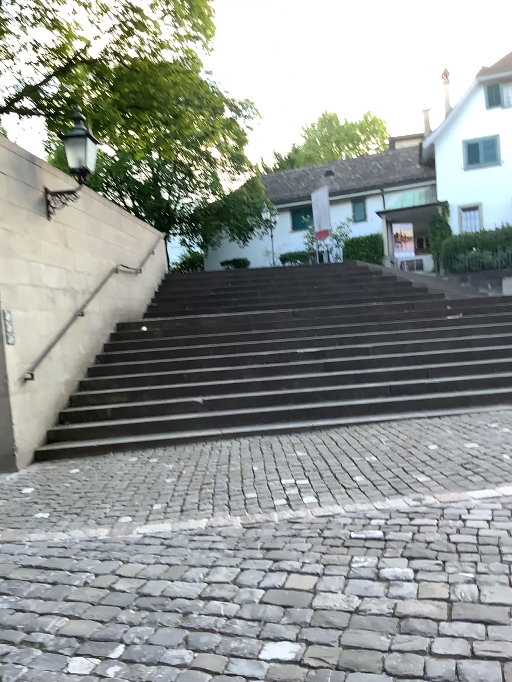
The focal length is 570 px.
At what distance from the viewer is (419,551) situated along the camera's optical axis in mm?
3018

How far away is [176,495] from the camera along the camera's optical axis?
14.3ft

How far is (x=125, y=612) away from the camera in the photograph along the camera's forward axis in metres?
2.65

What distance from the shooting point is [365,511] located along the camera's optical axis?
370 cm

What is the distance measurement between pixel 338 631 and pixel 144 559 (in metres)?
1.33

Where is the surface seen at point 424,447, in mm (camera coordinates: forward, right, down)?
(4977, 1480, 998)

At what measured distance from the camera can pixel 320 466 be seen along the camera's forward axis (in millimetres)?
4781

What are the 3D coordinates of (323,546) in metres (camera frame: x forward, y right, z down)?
(3.20, 0.38, 1.20)

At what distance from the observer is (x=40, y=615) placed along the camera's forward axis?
2.68 metres

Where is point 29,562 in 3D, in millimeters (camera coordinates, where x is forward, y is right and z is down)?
(3318, -1315, 1334)

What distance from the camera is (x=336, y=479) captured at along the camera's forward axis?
4.41 metres

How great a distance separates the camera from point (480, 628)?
225 cm

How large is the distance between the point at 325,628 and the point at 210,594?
0.64 metres

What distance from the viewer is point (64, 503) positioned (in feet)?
14.4
